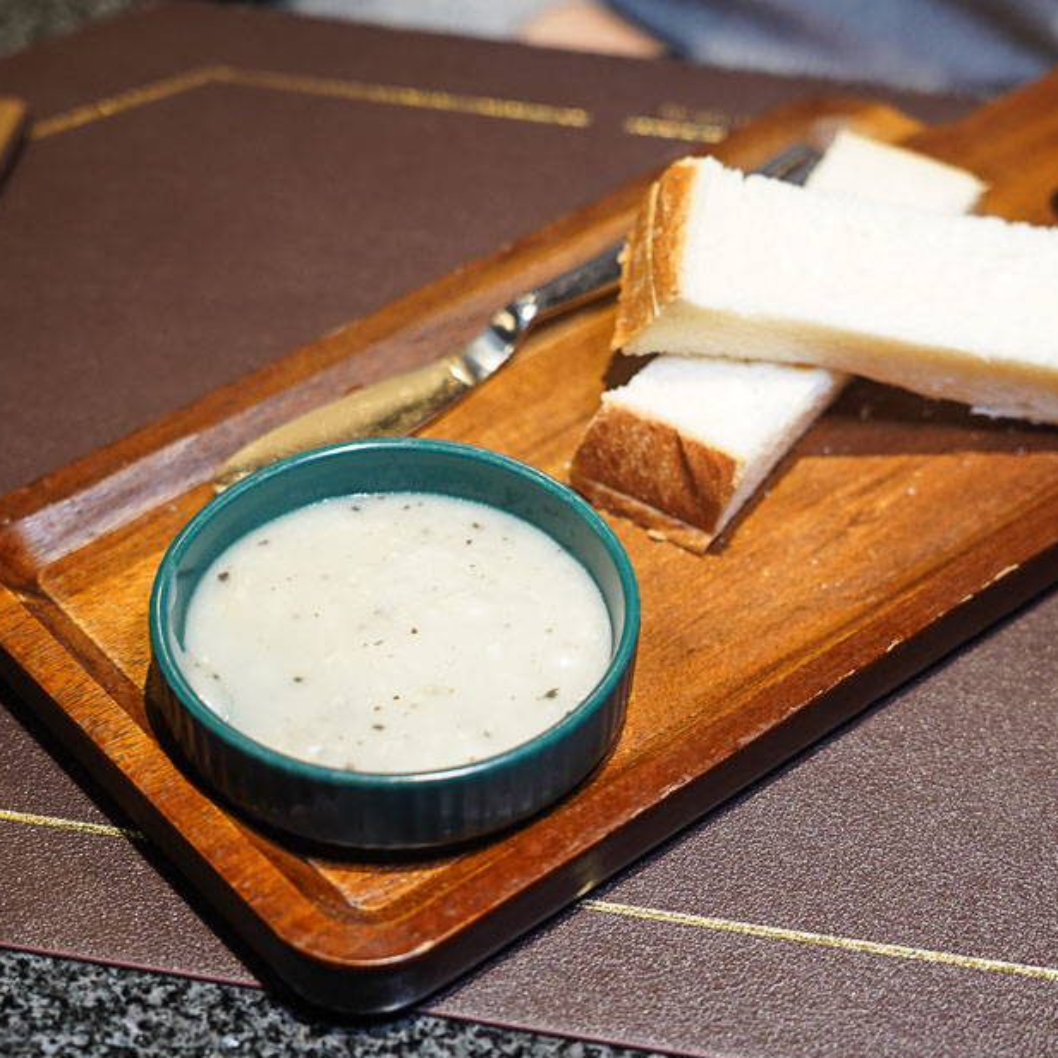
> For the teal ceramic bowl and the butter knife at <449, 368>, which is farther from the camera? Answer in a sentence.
Looking at the teal ceramic bowl and the butter knife at <449, 368>, the one further back is the butter knife.
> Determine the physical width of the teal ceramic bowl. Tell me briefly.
Width-wise, the teal ceramic bowl comes in at 0.086 m.
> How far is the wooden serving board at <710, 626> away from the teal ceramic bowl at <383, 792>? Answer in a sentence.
The straight-line distance between the wooden serving board at <710, 626> and the teal ceramic bowl at <383, 792> is 0.093 m.
